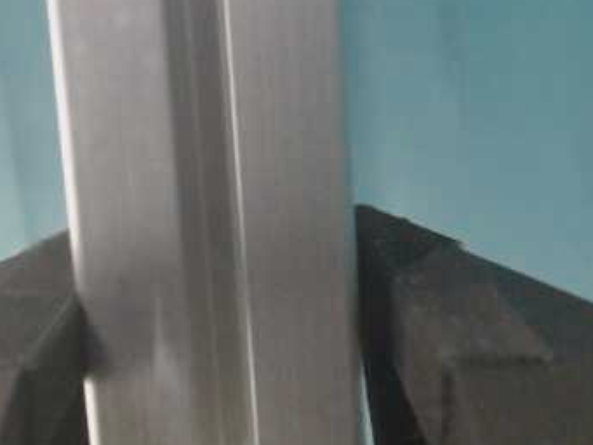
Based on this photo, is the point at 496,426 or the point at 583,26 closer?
the point at 496,426

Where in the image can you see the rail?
[195, 53]

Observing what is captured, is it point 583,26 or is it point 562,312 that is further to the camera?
point 583,26

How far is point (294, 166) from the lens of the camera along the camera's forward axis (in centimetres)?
11.0

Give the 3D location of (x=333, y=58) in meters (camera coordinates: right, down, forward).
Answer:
(0.003, -0.016, 0.108)

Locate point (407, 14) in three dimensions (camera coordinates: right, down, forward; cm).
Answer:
(4.8, -8.9, 48.5)

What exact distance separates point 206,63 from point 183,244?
1.8cm

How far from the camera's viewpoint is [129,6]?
0.10 meters

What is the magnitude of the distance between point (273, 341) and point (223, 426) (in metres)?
0.01

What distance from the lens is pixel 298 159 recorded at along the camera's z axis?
0.359 feet

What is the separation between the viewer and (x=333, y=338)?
0.11m

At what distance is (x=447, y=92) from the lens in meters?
0.49

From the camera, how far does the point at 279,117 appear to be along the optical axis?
0.356ft

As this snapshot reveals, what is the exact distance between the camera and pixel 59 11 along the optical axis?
104 millimetres

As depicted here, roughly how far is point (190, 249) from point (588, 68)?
40.5 centimetres

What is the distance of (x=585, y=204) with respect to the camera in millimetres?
503

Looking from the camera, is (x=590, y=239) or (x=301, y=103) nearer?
(x=301, y=103)
